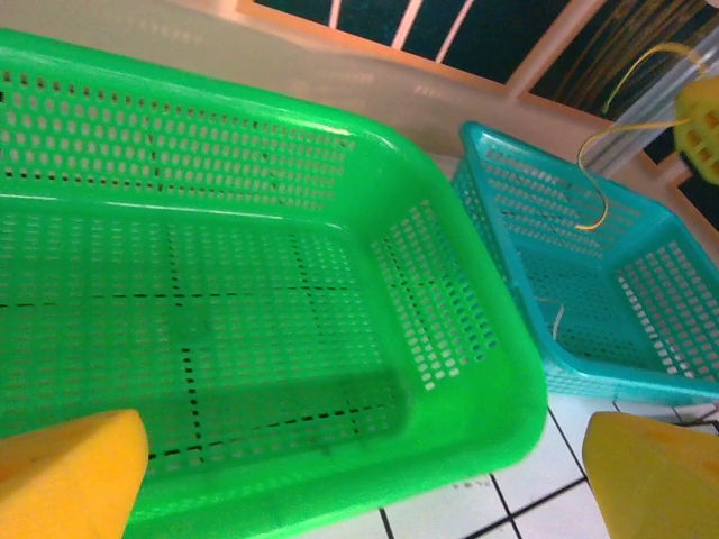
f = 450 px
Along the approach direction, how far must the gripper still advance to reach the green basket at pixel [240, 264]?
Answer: 0.23 metres
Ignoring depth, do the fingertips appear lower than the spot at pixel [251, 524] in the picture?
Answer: no
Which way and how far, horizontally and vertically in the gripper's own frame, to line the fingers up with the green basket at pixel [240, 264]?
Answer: 0.09 metres to the left; 0.07 metres down
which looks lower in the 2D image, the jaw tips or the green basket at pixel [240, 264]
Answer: the jaw tips
